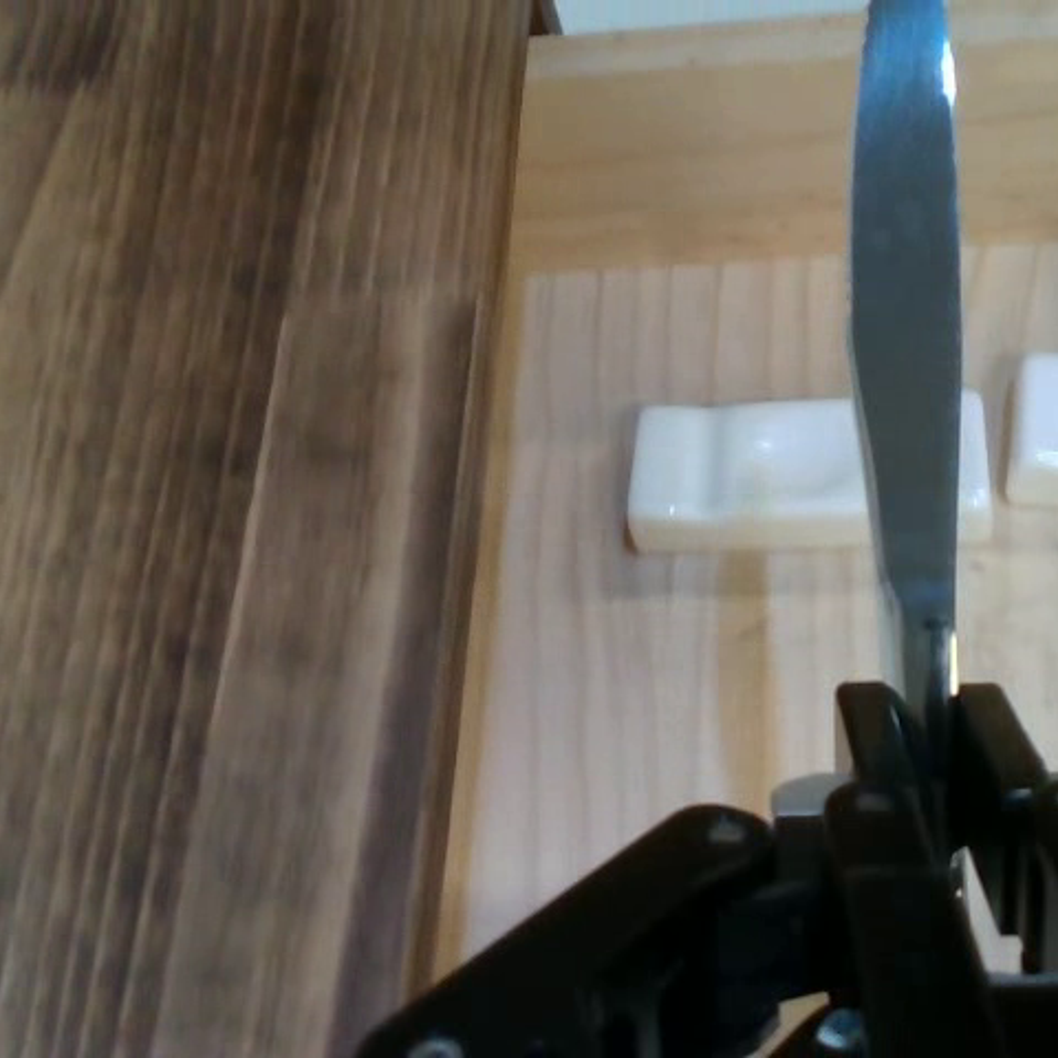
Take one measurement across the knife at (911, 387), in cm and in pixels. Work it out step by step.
Real span ~ 1.3 cm
Edge pixels: (856, 387), (959, 387)
Span in the image = 959 - 856 = 103 px
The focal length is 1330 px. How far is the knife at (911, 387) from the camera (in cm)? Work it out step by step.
Distance = focal length * real span / span in the image = 1330 * 1.3 / 103 = 16.8 cm
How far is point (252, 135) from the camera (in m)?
0.351
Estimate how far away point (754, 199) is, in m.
0.420
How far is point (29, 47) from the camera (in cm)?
37.6
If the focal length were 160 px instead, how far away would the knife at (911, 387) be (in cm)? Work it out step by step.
Distance = focal length * real span / span in the image = 160 * 1.3 / 103 = 2.0 cm
